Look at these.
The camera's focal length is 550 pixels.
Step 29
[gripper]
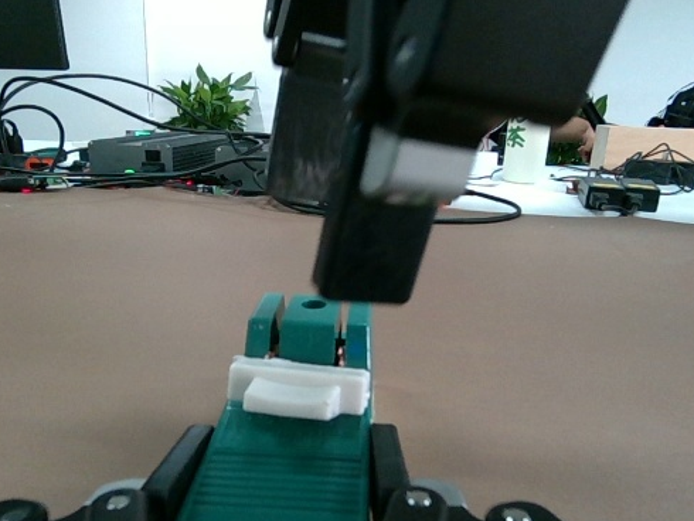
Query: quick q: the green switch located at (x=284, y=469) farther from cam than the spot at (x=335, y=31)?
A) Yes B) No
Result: B) No
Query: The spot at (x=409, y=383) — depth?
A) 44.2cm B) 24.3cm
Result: B) 24.3cm
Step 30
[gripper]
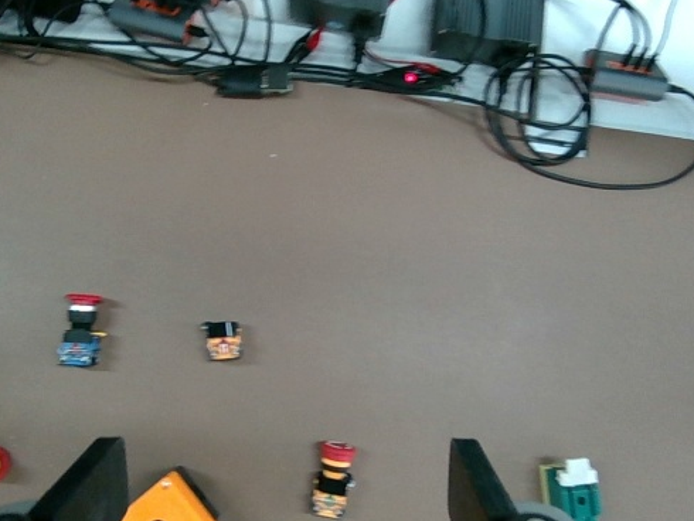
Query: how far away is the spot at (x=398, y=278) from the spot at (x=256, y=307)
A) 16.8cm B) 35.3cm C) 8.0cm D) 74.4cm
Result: A) 16.8cm
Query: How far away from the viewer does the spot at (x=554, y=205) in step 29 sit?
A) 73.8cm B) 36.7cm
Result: A) 73.8cm
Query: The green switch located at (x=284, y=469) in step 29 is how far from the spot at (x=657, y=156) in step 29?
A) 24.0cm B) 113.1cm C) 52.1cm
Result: B) 113.1cm
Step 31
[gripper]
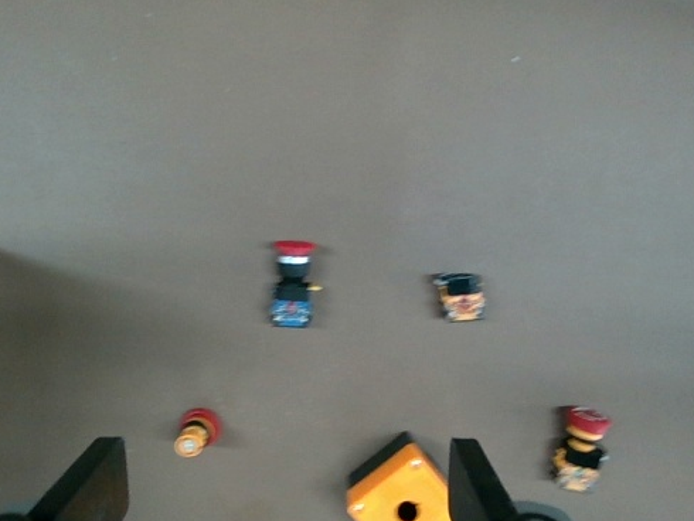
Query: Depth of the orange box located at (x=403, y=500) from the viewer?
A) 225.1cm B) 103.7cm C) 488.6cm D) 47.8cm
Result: D) 47.8cm
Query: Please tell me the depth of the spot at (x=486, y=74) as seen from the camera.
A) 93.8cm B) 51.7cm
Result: B) 51.7cm
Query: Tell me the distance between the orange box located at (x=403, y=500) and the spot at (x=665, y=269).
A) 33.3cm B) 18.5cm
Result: A) 33.3cm
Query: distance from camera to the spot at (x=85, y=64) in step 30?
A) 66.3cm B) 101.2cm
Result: A) 66.3cm
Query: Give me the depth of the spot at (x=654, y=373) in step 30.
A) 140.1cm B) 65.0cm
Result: B) 65.0cm
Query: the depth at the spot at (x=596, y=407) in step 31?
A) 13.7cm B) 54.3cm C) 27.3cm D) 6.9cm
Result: B) 54.3cm
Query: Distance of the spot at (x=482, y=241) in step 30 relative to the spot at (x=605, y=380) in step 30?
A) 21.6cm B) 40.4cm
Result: A) 21.6cm
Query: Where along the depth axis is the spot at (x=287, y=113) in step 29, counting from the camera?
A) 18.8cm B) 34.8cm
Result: A) 18.8cm
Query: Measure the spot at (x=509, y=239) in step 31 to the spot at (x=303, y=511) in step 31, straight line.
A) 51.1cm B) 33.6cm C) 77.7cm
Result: B) 33.6cm
